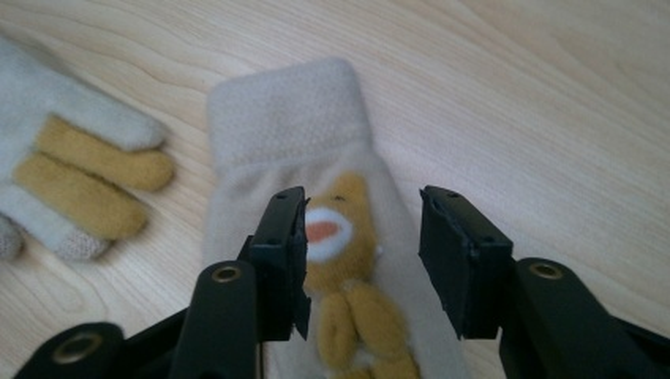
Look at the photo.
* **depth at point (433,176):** 16.8 cm
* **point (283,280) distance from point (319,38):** 15.9 cm
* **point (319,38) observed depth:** 19.2 cm
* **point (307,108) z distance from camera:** 16.8 cm
